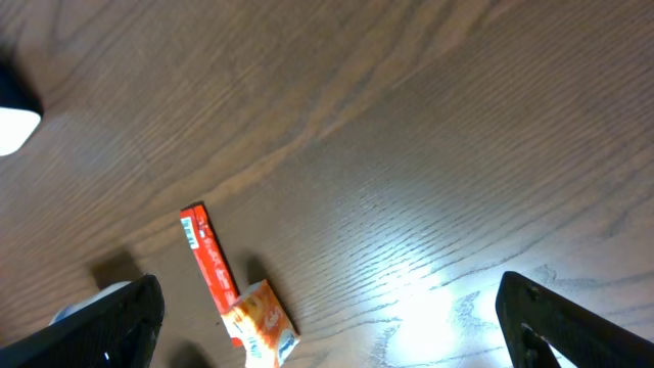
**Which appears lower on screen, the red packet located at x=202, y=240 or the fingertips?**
the fingertips

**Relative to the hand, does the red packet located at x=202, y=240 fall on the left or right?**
left

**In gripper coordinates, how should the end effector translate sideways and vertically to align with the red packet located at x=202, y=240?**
12.5 centimetres to the left; 12.3 centimetres down

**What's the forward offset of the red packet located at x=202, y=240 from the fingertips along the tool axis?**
21.0 centimetres

